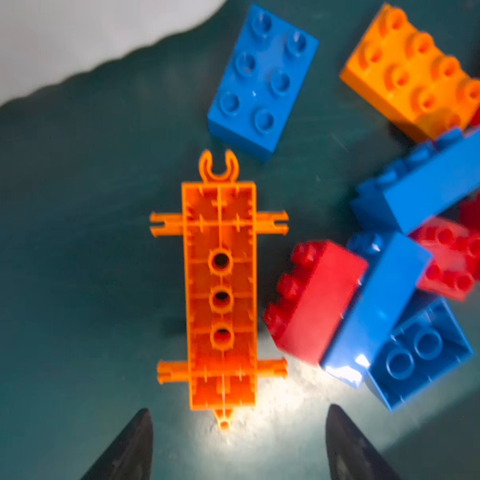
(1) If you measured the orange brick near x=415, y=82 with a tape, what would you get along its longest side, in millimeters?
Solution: 62
